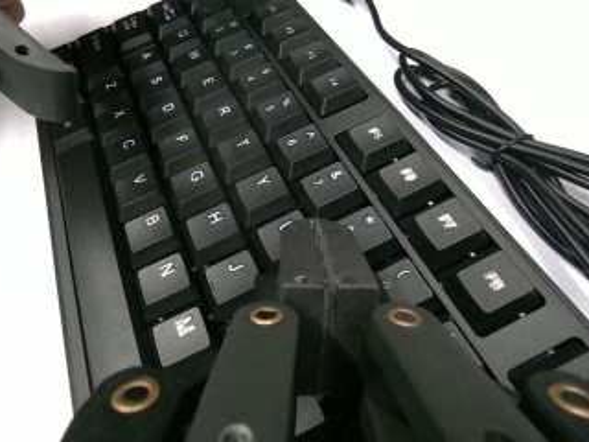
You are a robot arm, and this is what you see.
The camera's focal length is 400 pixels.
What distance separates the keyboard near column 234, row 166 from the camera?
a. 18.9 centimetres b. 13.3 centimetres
b.
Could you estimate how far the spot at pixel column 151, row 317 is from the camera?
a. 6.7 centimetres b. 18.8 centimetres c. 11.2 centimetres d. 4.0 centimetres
c.
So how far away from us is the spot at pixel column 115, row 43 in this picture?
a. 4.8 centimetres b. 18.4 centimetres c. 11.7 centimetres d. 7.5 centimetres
b.
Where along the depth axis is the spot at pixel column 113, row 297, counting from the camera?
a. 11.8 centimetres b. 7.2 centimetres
a.
